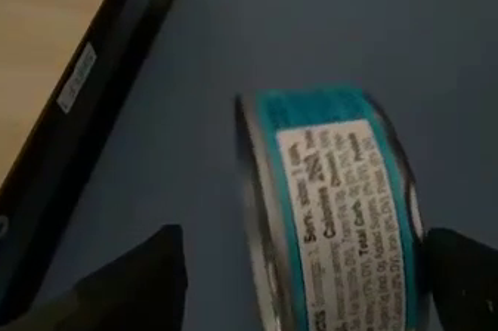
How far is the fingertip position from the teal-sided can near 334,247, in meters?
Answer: 0.009 meters
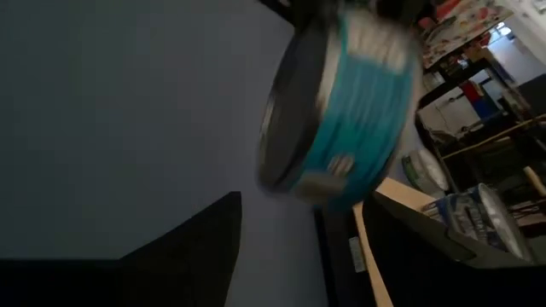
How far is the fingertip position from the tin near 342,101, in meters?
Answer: 0.047 meters
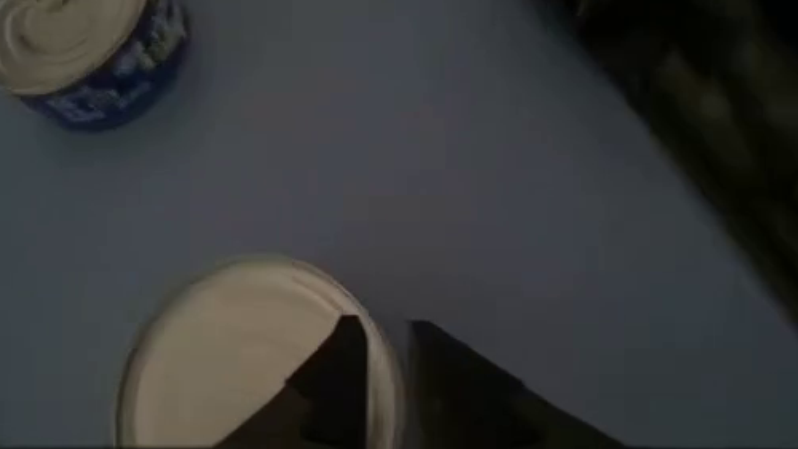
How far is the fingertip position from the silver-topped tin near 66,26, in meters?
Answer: 0.195 meters
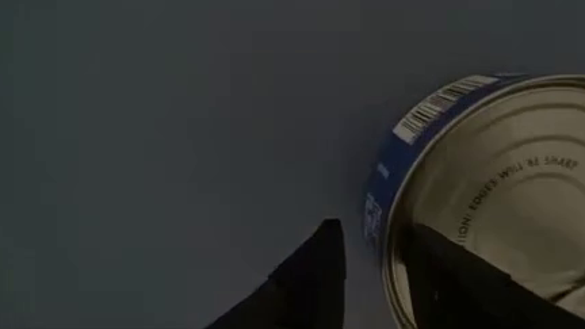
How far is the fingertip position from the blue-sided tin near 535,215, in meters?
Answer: 0.039 meters
